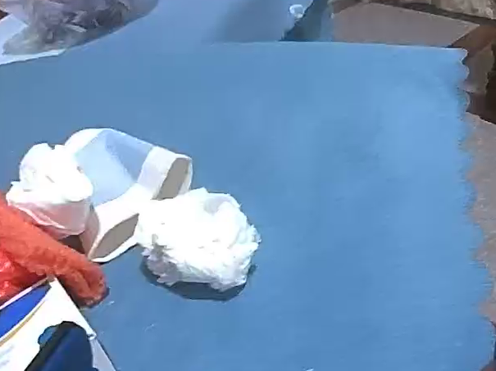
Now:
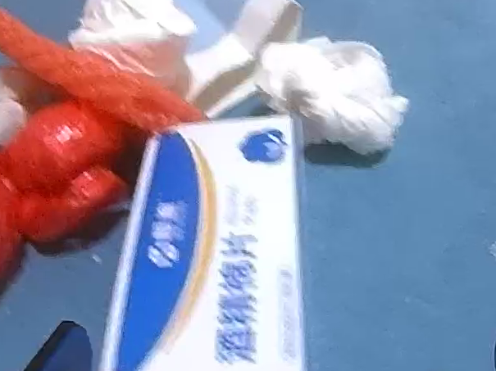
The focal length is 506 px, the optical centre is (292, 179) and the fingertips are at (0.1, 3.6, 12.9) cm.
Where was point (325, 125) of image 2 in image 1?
[179, 271]
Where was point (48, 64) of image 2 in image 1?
out of view
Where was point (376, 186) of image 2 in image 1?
[225, 318]
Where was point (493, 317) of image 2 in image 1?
out of view
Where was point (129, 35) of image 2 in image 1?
[40, 200]
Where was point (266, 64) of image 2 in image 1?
[140, 221]
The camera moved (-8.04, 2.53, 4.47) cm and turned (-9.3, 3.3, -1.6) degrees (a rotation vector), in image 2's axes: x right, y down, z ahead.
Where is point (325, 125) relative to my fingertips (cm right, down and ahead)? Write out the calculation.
In image 1: (179, 271)
Lens distortion: small
Without the rotation = (179, 271) rotated by (9.3, -3.3, 1.6) degrees = (149, 185)
Shift in x = 149 - 325 = -176 px
Pixels from centre = 149 - 292 = -143 px
Depth = (focal length * move right - pixels from centre * move ahead) / shift = (506 * (-8.04) - (-143) * 4.47) / (-176) = (-4068.24 - (-639.21)) / (-176) = -3429.03 / (-176) = 19.5 cm
Right of the camera = (x - centre x) * depth / focal length = (325 - 292) * 19.5 / 506 = 1.3 cm
Down from the camera = (y - centre y) * depth / focal length = (125 - 179) * 19.5 / 506 = -2.1 cm
Offset = (right, down, depth) - fingertips = (1.3, -2.1, 19.5) - (0.1, 3.6, 12.9) = (1.2, -5.7, 6.6) cm
If I closed now, would that point be between the fingertips? no
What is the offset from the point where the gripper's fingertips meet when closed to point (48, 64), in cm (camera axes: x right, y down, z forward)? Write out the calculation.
In image 1: out of view, so can't triangulate
Depth ~ 17.9 cm
Right of the camera ~ -9.6 cm
Down from the camera ~ -4.5 cm
Offset = (right, down, depth) - fingertips = (-9.6, -4.5, 17.9) - (0.1, 3.6, 12.9) = (-9.7, -8.1, 5.0) cm
If I closed now, would that point be between the fingertips? no
